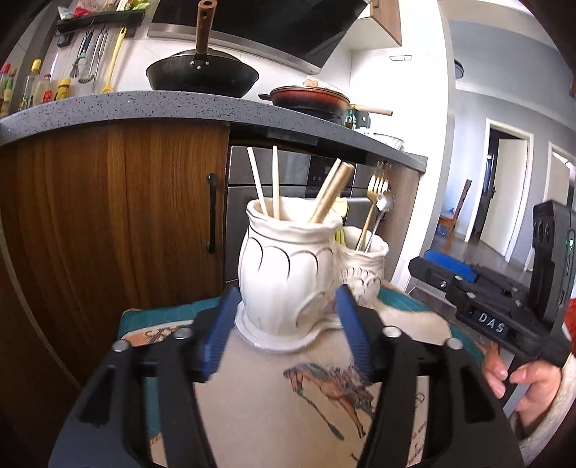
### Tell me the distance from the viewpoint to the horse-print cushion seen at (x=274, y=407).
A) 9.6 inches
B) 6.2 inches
B) 6.2 inches

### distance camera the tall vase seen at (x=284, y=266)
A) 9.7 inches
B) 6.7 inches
B) 6.7 inches

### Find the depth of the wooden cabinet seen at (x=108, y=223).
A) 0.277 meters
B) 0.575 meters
A) 0.277 meters

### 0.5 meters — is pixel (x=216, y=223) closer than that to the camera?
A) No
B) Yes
B) Yes

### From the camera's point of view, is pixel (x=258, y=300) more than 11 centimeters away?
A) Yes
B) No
A) Yes

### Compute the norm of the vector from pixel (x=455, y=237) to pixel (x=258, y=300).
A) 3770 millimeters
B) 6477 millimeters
A) 3770 millimeters

